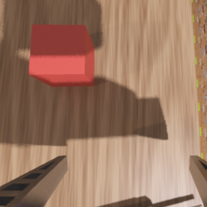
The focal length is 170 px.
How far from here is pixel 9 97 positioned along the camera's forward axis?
0.542 ft

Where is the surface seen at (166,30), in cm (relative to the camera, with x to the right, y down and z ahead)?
(6.1, -7.0, 15.5)

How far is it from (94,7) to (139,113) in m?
0.109

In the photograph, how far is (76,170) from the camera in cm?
14.9

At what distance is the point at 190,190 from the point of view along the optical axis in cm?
13.4

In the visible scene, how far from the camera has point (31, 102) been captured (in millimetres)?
162

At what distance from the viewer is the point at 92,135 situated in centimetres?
15.1

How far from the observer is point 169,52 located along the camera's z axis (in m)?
0.151

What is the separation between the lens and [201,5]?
106.0 cm

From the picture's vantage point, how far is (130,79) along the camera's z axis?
15.3 centimetres

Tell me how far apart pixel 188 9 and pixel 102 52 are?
9.6cm

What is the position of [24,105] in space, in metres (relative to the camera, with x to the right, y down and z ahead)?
(-0.062, 0.002, 0.162)

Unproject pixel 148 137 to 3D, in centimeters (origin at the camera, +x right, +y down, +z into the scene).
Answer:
(3.9, 2.9, 14.4)

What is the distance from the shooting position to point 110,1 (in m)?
0.166
